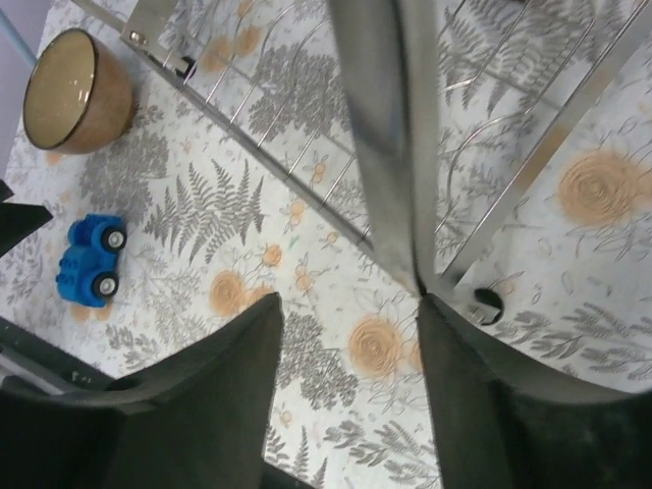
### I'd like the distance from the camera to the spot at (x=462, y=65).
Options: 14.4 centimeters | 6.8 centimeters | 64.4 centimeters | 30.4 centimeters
30.4 centimeters

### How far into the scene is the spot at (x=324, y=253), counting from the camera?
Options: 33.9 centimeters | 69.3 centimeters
33.9 centimeters

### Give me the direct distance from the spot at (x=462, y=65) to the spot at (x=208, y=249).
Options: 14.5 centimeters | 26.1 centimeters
26.1 centimeters

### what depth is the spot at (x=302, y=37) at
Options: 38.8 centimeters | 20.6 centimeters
38.8 centimeters

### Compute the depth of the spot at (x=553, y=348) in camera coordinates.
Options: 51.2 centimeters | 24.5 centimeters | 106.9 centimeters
24.5 centimeters

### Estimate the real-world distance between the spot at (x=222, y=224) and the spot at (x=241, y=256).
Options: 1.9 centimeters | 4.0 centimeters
4.0 centimeters

